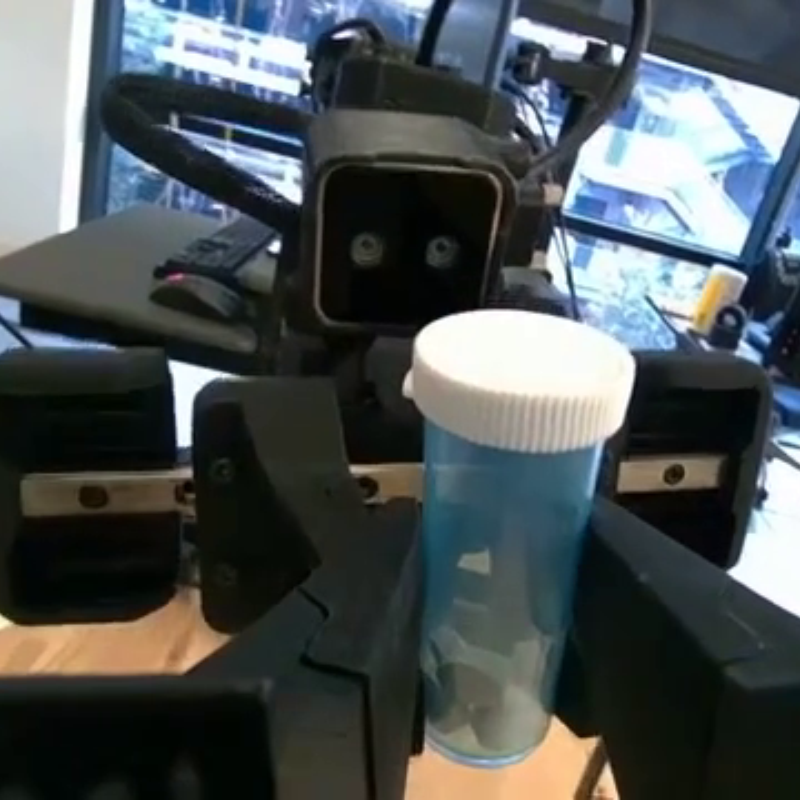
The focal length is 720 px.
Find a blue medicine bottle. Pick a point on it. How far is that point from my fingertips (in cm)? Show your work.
Where the fingertips would meet: at (502, 522), depth ≈ 10.9 cm
Blue medicine bottle: at (518, 385), depth ≈ 8.0 cm
Ahead = object depth - fingertip depth = 8.0 - 10.9 = -2.9 cm
Right of the fingertips ≈ -0.1 cm
Down from the fingertips ≈ -2.0 cm
Straight-line distance = √(ahead² + right² + down²) = √((-2.9)² + (-0.1)² + (-2.0)²) = 3.5 cm
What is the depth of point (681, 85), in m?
3.29
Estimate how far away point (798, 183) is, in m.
3.47
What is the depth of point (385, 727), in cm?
7.0
